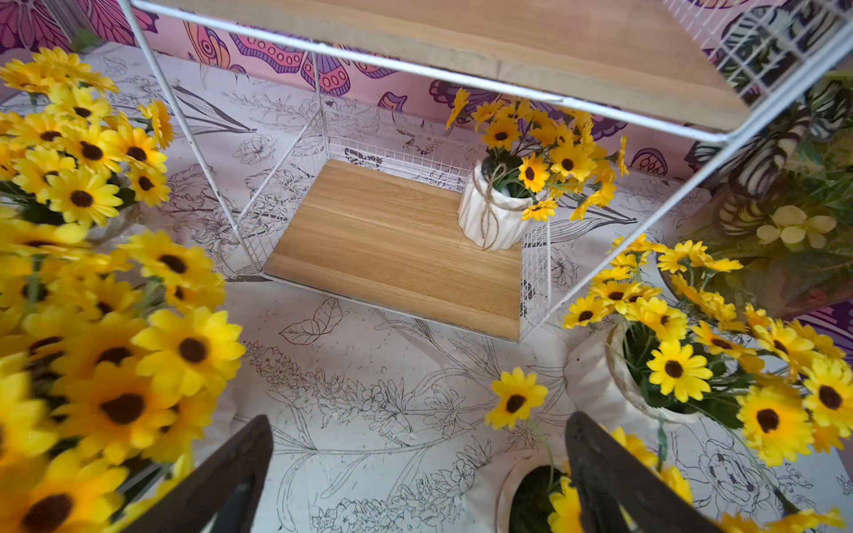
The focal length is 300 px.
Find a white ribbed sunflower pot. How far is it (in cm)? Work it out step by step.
Pixel: (496, 232)
Opposite edges: (463, 191), (523, 235)
Span in pixels = √((523 − 463)² + (235 − 191)²) = 74 px
Actual span ≈ 8.7 cm
Distance = focal length × actual span ÷ span in pixels = 300 × 8.7 ÷ 74 = 35.3 cm
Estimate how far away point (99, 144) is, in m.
0.226
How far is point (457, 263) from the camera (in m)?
0.372
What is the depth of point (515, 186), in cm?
31.8
